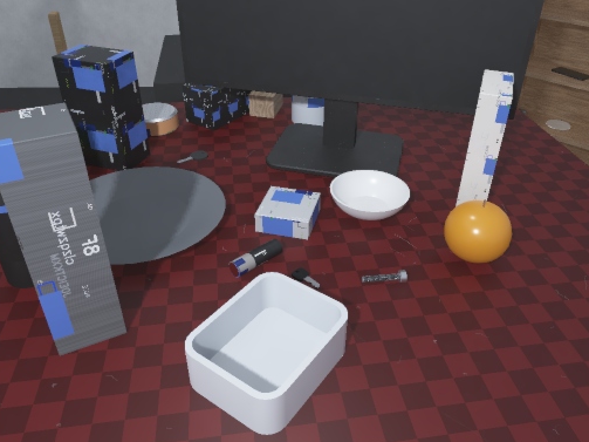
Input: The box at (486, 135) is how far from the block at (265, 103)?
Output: 48.2 centimetres
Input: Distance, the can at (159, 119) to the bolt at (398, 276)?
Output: 53.9 centimetres
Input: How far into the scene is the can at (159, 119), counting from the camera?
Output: 93.2 centimetres
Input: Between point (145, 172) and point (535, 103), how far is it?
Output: 213.2 centimetres
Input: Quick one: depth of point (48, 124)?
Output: 43.7 centimetres
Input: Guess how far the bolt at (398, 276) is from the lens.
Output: 62.5 centimetres
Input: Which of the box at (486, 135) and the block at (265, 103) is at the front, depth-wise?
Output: The box
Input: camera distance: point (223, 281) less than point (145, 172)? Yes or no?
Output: Yes
